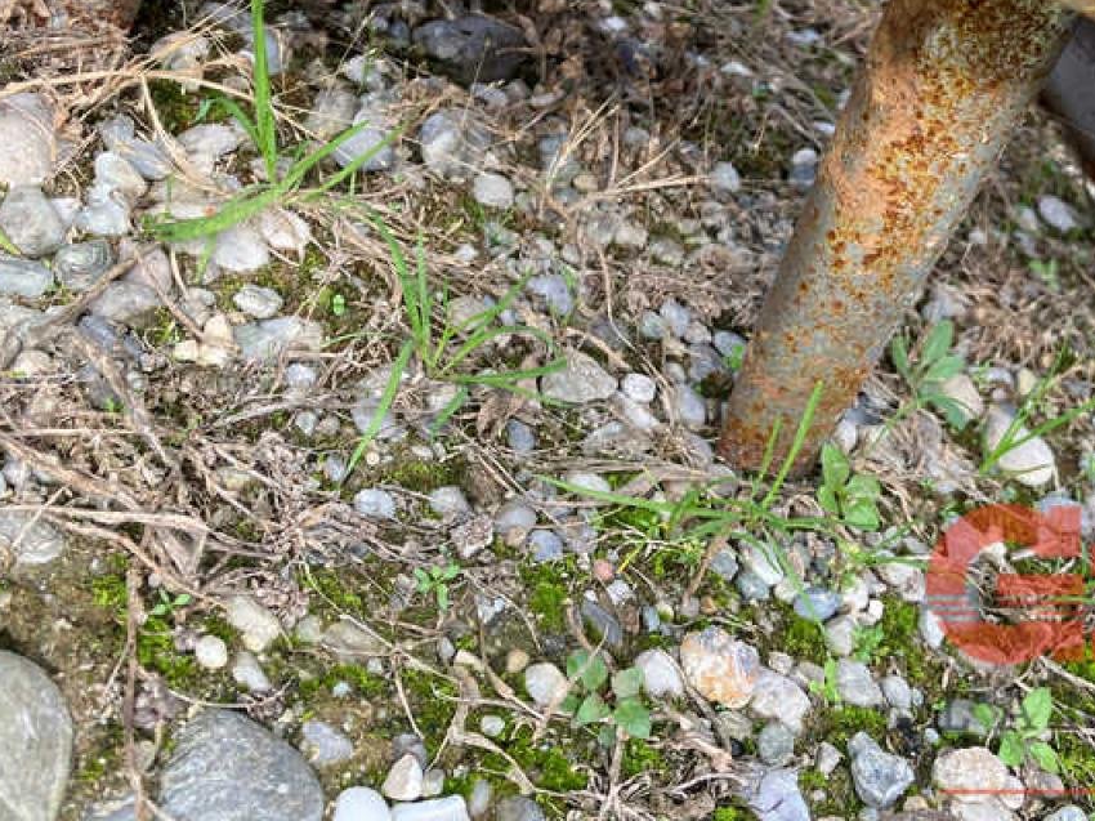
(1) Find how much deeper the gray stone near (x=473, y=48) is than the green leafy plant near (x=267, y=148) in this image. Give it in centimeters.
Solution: Around 17.4 cm.
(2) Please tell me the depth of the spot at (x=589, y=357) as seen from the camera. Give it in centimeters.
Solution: Around 114.6 cm.
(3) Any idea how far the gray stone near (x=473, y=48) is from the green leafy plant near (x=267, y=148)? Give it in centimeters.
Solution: Around 19.9 cm.
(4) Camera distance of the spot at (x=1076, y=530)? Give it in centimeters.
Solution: Around 120.8 cm.
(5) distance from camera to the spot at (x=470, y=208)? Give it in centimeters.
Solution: Around 118.0 cm.
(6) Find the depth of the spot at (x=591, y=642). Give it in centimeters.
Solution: Around 103.0 cm.
